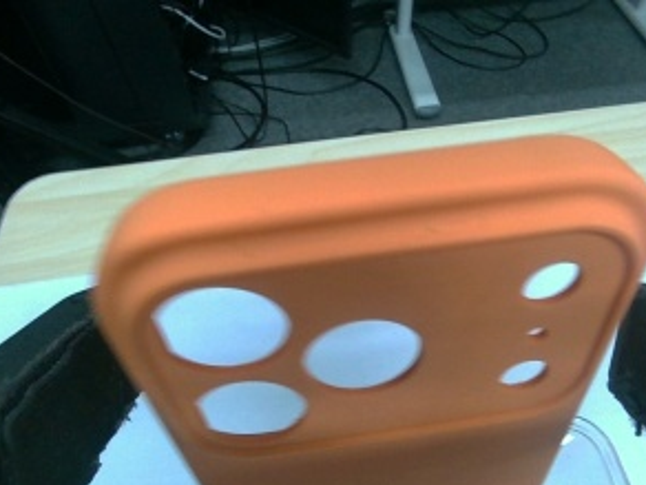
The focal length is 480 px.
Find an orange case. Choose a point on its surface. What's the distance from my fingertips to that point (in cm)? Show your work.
Where the fingertips would meet: at (375, 297), depth: about 11.4 cm
Orange case: at (408, 238), depth: about 5.7 cm
Ahead = object depth - fingertip depth = 5.7 - 11.4 = -5.7 cm
Right of the fingertips: about -0.1 cm
Down from the fingertips: about -1.1 cm
Distance = sqrt(ahead^2 + right^2 + down^2) = sqrt((-5.7)^2 + (-0.1)^2 + (-1.1)^2) = 5.8 cm
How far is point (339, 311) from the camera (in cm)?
6.3
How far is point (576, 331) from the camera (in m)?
0.07
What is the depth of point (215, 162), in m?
0.31
